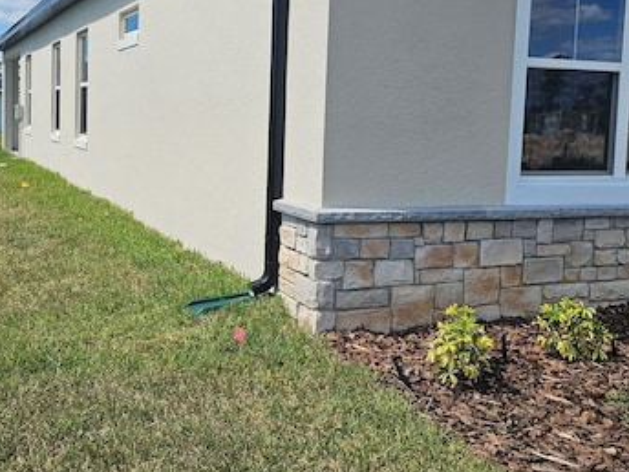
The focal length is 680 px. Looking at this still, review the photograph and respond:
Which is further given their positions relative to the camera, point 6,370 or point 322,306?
point 322,306

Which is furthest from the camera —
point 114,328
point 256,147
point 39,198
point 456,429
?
point 39,198

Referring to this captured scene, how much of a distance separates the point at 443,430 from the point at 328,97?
6.85 feet

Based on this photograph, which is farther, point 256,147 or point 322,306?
point 256,147

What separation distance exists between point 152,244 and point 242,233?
64.4 inches

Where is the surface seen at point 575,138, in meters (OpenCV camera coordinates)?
(1.96, -0.76, 5.47)

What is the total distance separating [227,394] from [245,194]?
7.58 feet

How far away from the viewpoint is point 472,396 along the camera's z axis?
12.6 feet

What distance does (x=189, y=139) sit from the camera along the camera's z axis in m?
6.77

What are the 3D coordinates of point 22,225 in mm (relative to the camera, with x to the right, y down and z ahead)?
(-3479, -105, 7841)

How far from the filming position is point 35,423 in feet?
10.3

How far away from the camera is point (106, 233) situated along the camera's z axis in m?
7.44

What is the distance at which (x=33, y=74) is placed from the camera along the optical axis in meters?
15.2

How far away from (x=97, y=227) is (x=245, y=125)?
3010mm

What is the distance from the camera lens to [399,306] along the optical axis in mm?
4722

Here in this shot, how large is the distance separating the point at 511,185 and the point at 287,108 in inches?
65.9

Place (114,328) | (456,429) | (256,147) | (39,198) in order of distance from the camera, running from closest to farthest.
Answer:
(456,429) < (114,328) < (256,147) < (39,198)

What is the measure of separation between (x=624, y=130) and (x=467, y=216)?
171 centimetres

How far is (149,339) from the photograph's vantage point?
4302mm

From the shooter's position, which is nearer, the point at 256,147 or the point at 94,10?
the point at 256,147

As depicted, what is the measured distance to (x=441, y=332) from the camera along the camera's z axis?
4040mm

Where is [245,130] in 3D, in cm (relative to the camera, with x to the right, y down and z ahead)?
(-57, -87, 559)

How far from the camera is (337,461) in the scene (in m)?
3.05
